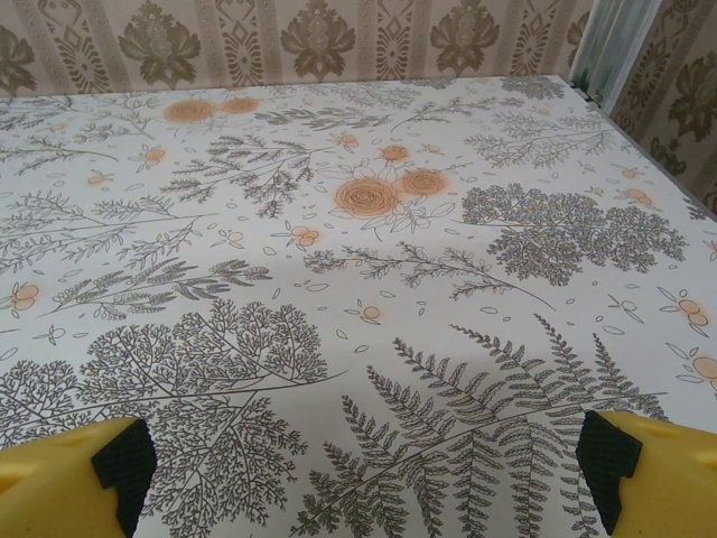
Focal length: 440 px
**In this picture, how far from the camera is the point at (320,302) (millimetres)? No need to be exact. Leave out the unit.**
221

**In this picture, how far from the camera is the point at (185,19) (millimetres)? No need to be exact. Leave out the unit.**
374

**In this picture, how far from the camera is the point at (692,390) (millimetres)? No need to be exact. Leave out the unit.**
191

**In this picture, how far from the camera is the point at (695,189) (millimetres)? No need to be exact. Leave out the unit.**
362

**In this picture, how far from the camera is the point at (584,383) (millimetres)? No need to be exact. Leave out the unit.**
193

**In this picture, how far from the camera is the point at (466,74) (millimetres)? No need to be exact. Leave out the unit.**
448

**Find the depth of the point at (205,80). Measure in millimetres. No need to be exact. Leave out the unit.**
412

